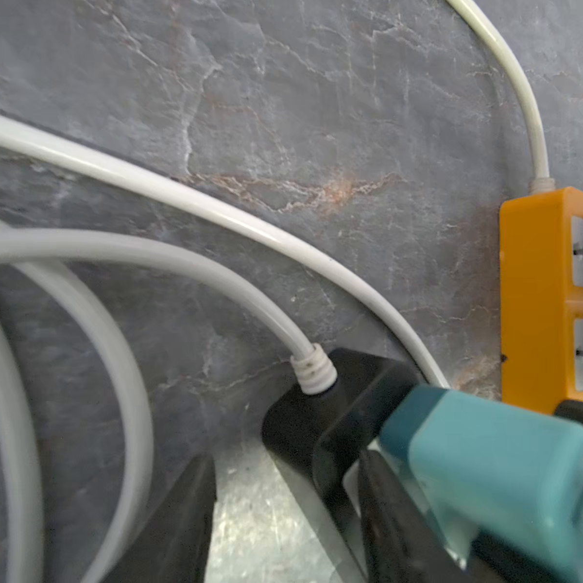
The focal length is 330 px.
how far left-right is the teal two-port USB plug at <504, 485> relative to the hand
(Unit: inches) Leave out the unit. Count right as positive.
+1.9
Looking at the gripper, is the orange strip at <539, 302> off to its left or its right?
right
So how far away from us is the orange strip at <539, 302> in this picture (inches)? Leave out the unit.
6.7
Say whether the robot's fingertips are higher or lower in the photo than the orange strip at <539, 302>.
lower
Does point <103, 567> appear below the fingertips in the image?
yes
